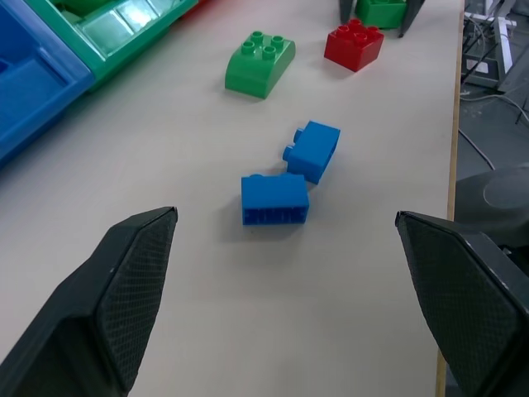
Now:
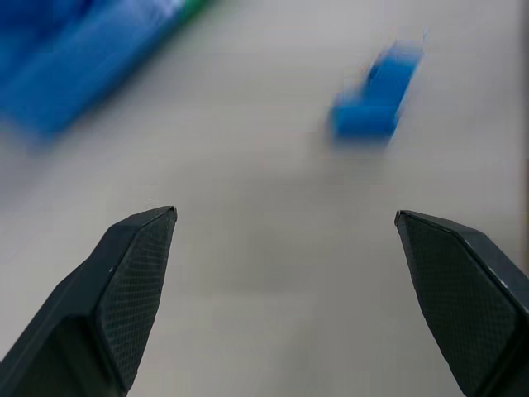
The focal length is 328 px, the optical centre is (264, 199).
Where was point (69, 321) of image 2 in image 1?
on the gripper
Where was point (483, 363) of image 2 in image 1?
on the gripper
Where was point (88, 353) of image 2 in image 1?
on the gripper
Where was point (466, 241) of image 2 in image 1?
on the gripper
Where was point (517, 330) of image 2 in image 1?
on the gripper
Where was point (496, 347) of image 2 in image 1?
on the gripper
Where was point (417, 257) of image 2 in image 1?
on the gripper
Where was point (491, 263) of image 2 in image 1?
on the gripper
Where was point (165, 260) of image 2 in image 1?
on the gripper
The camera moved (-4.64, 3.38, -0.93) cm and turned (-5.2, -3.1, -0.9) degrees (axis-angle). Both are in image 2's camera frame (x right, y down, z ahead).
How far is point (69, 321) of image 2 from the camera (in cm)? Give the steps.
Match in image 1: it moves with the camera, so can't triangulate
Estimated depth ≈ 5.4 cm
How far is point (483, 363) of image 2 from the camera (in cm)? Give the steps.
Match in image 1: it moves with the camera, so can't triangulate
Estimated depth ≈ 6.2 cm
